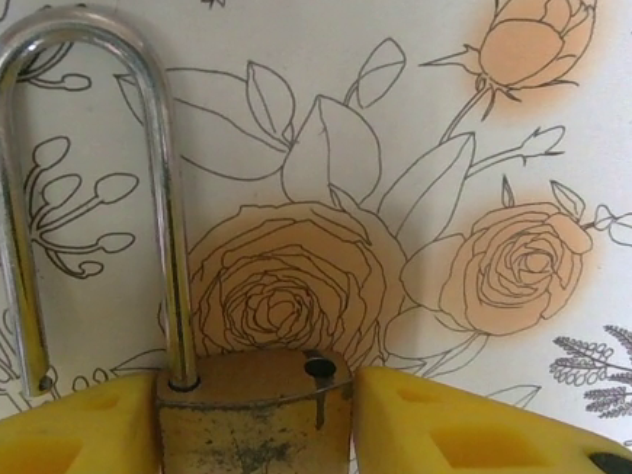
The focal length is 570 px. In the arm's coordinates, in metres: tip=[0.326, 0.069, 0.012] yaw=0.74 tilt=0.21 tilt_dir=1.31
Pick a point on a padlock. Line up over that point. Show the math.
Padlock: at (252, 435)
Going straight down, the gripper lands at: (259, 396)
Offset right in the picture ~ -0.003 m
Offset up in the picture ~ 0.001 m
Picture right, in the arm's axes = (cos(yaw), sin(yaw)) = (cos(0.74), sin(0.74)) = (0.738, 0.674)
Picture up, in the arm's axes = (-sin(yaw), cos(yaw)) = (-0.674, 0.738)
Move = offset right * picture right + offset up * picture up = -0.003 * (0.738, 0.674) + 0.001 * (-0.674, 0.738) = (-0.003, -0.001) m
Goal = tip + move = (0.326, 0.069) + (-0.003, -0.001) = (0.323, 0.068) m
Distance to move = sqrt((-0.003)**2 + (-0.001)**2) = 0.003 m
Lined up to begin with (within 0.02 m)? 0.003 < 0.02, so yes
